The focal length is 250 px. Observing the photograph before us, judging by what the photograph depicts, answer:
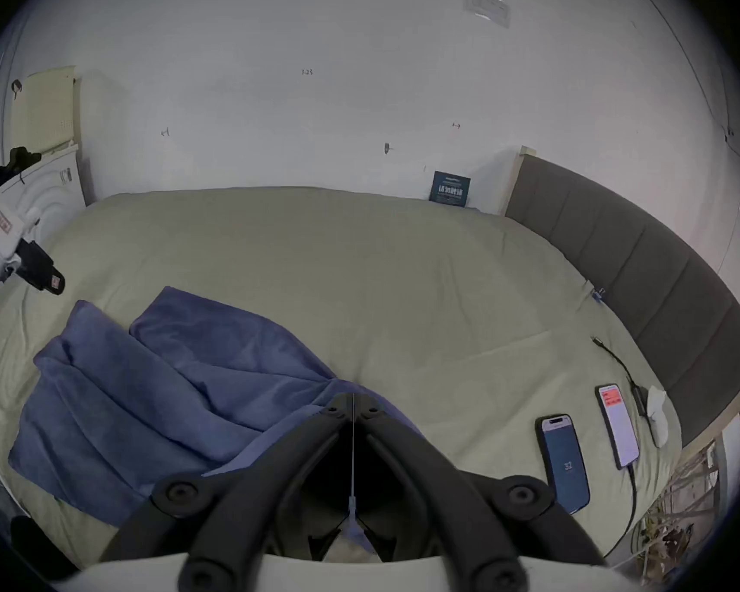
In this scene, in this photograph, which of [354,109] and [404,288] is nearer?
[404,288]

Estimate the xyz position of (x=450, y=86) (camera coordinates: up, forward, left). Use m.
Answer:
(0.816, 0.697, -0.332)

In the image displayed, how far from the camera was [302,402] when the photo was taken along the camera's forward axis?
236 mm

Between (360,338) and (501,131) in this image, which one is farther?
(501,131)

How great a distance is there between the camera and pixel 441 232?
663 mm

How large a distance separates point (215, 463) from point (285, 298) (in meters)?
0.26

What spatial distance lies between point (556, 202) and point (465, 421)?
0.82 meters

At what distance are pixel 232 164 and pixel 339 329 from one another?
0.92 meters

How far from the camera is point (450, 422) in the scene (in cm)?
25.5

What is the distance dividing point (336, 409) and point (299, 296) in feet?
1.00

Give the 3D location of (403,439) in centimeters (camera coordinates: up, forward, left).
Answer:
(-4.7, 7.2, -1.1)

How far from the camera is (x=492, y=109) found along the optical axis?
2.475 ft

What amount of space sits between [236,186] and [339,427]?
1093mm

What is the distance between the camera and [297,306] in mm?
360

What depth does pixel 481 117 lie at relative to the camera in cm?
77.9

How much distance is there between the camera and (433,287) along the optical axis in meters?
0.45

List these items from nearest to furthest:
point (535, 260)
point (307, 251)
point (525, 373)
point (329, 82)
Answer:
1. point (525, 373)
2. point (307, 251)
3. point (535, 260)
4. point (329, 82)

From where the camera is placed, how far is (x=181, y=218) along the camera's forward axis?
1.778ft

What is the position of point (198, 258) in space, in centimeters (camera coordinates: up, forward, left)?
(7.3, 40.9, 34.3)

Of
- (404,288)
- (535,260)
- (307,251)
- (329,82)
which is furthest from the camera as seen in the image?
(329,82)

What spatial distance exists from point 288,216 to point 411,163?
0.59 meters

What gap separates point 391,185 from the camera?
957 mm

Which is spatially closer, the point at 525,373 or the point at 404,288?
the point at 525,373
